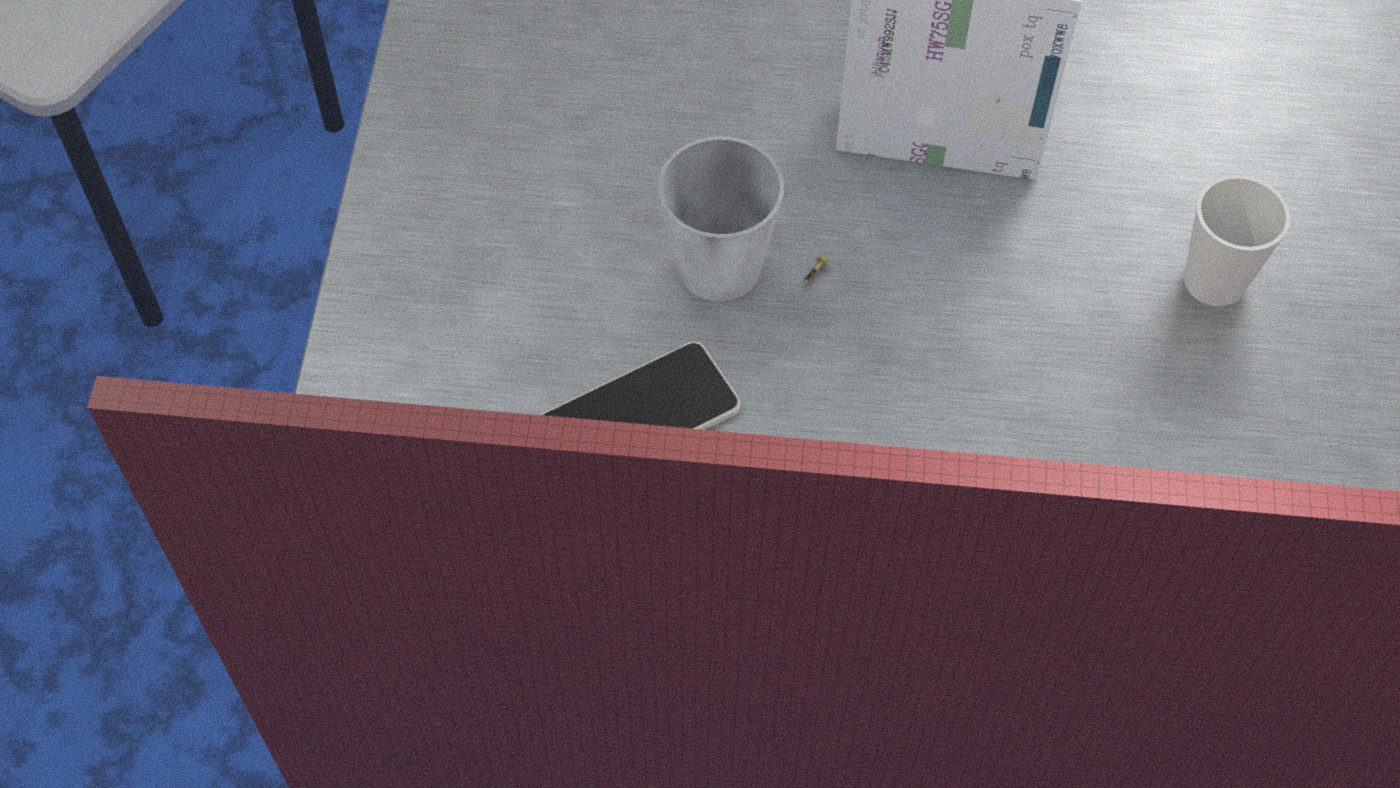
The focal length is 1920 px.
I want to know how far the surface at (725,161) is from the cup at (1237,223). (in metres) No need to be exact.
0.4 metres
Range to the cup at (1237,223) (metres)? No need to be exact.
1.4 metres
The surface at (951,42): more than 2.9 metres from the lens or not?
no
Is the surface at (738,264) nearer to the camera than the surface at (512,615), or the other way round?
the surface at (512,615)
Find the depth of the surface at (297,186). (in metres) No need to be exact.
2.6 metres
